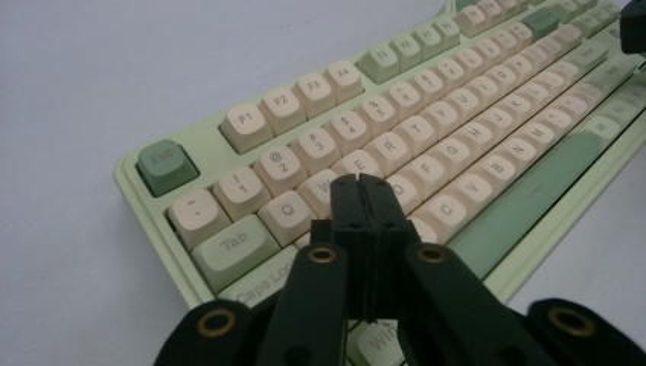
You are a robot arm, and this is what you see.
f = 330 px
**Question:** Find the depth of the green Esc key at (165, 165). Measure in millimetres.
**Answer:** Close to 128 mm.

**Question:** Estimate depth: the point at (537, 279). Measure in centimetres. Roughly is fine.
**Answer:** The camera is 15 cm from the point at (537, 279).

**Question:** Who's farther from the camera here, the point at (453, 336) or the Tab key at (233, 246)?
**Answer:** The Tab key at (233, 246) is farther.

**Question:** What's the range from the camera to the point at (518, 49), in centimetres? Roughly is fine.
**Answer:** Its depth is about 21 cm.

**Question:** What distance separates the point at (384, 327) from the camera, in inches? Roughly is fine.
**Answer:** That's 4 in.

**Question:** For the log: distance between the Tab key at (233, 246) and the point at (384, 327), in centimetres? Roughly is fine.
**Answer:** Roughly 6 cm in a straight line.

